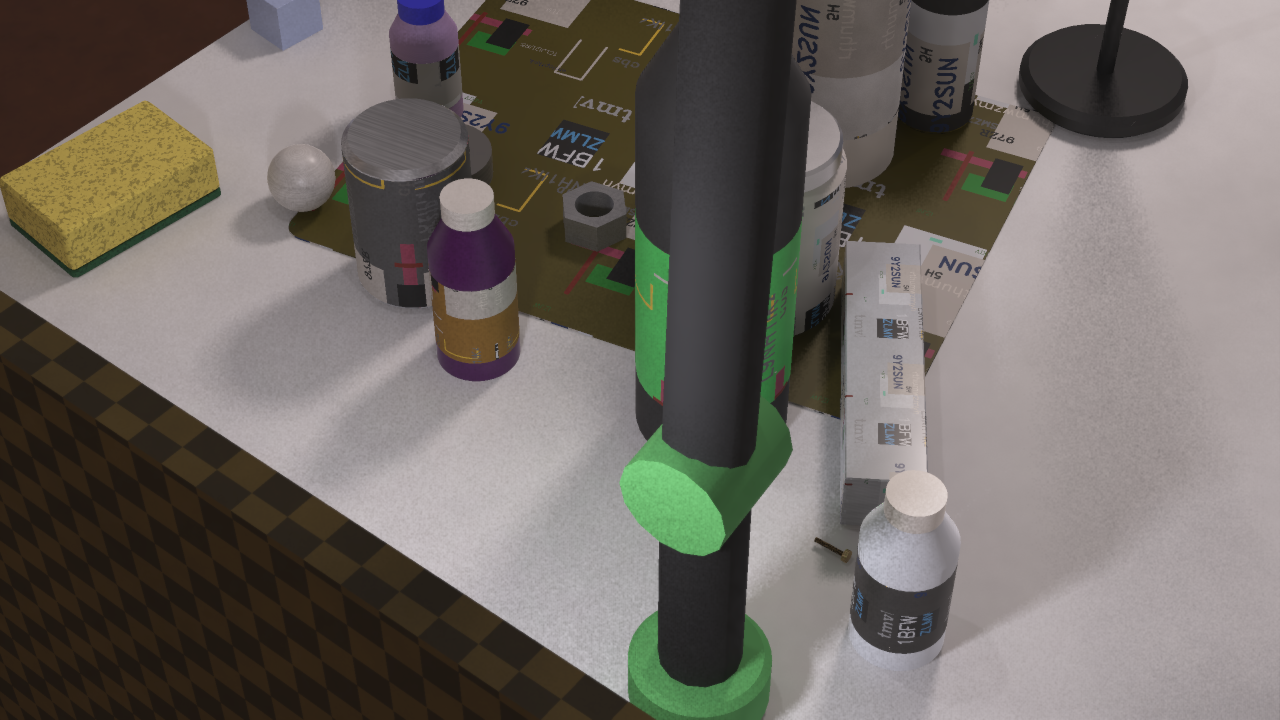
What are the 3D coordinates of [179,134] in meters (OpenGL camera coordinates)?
(-0.293, 0.144, -1.308)

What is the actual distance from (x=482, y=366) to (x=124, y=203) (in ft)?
0.84

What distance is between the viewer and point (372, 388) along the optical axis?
120.5 cm

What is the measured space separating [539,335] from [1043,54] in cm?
42.1

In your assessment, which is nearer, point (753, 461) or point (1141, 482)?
point (753, 461)

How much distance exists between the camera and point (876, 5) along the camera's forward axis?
4.037 feet

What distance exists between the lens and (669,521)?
3.010 ft

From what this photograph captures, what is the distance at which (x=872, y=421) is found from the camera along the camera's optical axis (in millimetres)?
1131

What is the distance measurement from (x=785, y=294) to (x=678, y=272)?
0.888 ft

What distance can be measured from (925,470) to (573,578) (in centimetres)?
19.8

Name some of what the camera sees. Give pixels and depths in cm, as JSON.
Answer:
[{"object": "sponge", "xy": [110, 188], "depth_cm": 127.1}, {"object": "ball", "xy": [301, 177], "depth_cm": 128.2}]

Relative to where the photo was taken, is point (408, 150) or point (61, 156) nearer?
point (408, 150)

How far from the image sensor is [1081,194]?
1.33 m

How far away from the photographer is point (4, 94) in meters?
2.63

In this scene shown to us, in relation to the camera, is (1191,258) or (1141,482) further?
(1191,258)

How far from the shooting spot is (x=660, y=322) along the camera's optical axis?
1.09m

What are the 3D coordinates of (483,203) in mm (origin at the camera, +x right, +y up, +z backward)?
(-86, 86, -1135)

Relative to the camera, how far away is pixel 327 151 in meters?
1.36
